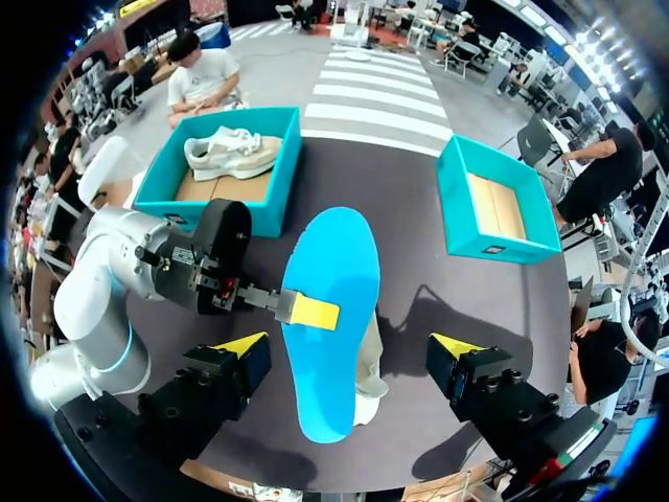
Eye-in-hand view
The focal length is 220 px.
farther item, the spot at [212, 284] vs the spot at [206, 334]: the spot at [206, 334]
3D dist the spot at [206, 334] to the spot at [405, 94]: 2.721 metres
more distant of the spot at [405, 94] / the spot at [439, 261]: the spot at [405, 94]
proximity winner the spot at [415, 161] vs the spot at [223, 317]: the spot at [223, 317]
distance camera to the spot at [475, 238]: 0.411 metres
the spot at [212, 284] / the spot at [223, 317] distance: 0.347 metres
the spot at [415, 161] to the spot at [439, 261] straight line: 0.314 metres
